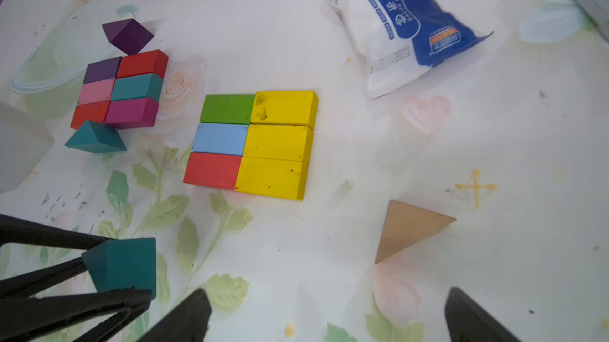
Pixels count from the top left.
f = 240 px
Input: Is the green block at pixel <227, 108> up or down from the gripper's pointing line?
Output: Up
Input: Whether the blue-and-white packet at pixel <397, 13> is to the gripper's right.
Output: Yes
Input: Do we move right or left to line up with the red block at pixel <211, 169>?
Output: Left
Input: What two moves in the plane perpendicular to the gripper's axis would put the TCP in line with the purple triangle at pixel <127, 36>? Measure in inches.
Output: Left 10.1 in / up 3.4 in
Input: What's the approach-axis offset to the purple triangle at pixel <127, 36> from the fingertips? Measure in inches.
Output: 10.9 in
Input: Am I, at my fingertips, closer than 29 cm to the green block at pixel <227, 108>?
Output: Yes
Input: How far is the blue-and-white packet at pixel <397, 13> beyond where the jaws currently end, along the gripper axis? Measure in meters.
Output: 0.156 m
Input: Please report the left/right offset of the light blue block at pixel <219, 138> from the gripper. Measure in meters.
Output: Left 0.106 m
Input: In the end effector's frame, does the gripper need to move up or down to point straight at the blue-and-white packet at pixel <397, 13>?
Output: Up
